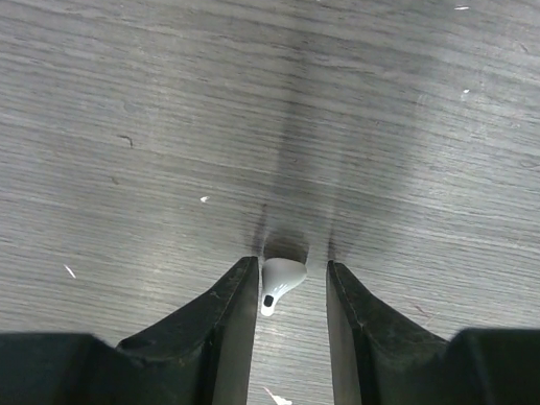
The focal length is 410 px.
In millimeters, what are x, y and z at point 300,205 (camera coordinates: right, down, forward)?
(11, 1, 140)

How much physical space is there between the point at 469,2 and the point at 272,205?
0.082 metres

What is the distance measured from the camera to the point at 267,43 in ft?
0.368

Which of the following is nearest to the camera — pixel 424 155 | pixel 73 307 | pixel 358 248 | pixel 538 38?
pixel 538 38

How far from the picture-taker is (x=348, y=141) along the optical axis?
0.411 ft

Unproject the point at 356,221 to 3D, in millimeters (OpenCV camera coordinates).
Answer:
(30, 7, 141)

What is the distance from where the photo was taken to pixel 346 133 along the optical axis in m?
0.124

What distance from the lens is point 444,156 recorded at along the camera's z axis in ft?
0.408

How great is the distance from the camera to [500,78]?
0.361 ft

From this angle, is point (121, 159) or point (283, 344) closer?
point (121, 159)

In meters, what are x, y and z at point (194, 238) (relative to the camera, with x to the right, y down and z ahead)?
(-0.027, 0.013, 0.153)

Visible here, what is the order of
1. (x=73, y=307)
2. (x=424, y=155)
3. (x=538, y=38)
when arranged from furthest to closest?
(x=73, y=307), (x=424, y=155), (x=538, y=38)

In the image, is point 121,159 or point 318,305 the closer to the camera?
point 121,159

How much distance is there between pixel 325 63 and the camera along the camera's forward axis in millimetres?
113

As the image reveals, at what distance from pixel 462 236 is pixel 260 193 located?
7.3 cm

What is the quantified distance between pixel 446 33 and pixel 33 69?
116mm

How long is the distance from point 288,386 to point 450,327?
85 mm

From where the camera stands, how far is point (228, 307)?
0.312ft

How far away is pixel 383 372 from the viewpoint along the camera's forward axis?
0.176ft

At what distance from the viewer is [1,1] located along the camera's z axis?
0.373 feet

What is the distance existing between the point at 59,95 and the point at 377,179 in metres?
0.101

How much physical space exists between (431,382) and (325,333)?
0.455 feet

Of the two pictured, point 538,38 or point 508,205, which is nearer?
point 538,38
